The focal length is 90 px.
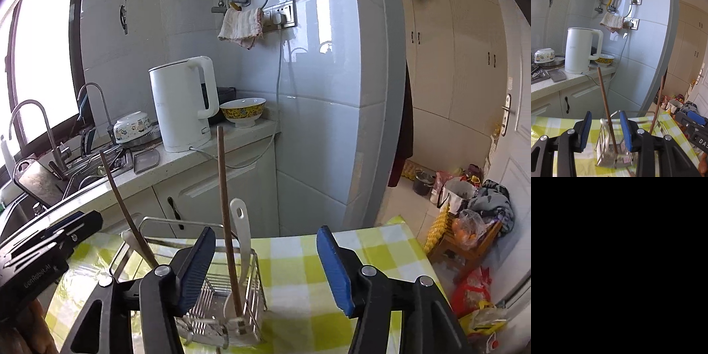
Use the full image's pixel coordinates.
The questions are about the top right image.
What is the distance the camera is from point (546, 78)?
352mm

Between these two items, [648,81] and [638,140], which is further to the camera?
[648,81]

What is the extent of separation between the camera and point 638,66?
63.5cm

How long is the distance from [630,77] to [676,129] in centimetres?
47.8

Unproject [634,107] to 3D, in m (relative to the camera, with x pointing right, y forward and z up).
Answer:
(0.127, 0.748, -0.152)

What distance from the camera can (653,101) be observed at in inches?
81.96

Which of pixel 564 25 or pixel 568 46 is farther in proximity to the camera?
pixel 564 25

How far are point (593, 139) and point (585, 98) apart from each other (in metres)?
0.371

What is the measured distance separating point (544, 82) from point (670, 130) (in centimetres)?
65.1

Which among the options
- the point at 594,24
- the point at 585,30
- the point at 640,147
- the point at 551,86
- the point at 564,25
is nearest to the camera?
the point at 640,147

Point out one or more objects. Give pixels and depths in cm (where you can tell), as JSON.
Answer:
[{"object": "yellow bowl", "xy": [604, 61], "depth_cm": 59.1}, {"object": "wire utensil rack", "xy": [614, 154]}, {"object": "white kettle", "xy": [580, 50], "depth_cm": 41.8}, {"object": "yellow checked tablecloth", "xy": [534, 129], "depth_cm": 21.1}]

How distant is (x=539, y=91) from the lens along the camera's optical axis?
278 mm

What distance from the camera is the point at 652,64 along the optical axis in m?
0.581

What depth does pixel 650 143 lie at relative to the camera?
6.4 centimetres

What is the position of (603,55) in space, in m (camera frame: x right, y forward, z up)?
(-0.113, 0.673, 0.252)

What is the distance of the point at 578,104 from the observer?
56.7 centimetres

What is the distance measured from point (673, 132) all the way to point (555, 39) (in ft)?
3.406

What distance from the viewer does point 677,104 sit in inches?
63.19
